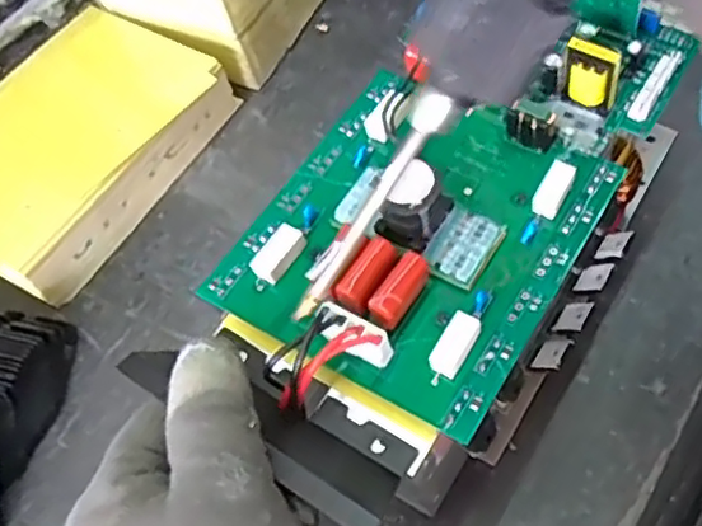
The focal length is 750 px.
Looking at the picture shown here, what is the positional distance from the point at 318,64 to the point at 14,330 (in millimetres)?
247

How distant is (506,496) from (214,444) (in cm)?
16.2

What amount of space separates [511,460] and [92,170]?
276 mm

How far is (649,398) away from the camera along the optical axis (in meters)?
0.352

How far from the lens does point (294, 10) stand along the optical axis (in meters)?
0.521

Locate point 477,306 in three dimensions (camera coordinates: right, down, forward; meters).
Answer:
(0.049, 0.017, 0.283)

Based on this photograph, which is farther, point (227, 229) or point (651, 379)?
point (227, 229)

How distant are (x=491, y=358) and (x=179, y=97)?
27.2 cm

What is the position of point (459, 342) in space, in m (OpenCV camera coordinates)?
(0.041, 0.030, 0.274)

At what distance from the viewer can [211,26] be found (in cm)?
47.8

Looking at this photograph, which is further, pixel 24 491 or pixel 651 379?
pixel 24 491

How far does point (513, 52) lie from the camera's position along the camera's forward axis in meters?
0.165

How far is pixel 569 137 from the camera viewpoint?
12.54 inches

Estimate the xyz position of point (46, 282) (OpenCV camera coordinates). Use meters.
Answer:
(-0.158, 0.011, 0.426)

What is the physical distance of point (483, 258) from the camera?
0.292 metres

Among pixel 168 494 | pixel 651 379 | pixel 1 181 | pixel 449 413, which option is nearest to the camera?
pixel 168 494

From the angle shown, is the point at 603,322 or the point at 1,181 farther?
the point at 1,181

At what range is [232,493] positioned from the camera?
0.761 feet

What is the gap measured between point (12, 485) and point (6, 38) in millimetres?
329

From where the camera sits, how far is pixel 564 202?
30.1 centimetres

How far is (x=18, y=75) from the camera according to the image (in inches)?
18.53

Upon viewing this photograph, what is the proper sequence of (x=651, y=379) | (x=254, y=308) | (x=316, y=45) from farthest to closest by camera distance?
1. (x=316, y=45)
2. (x=651, y=379)
3. (x=254, y=308)
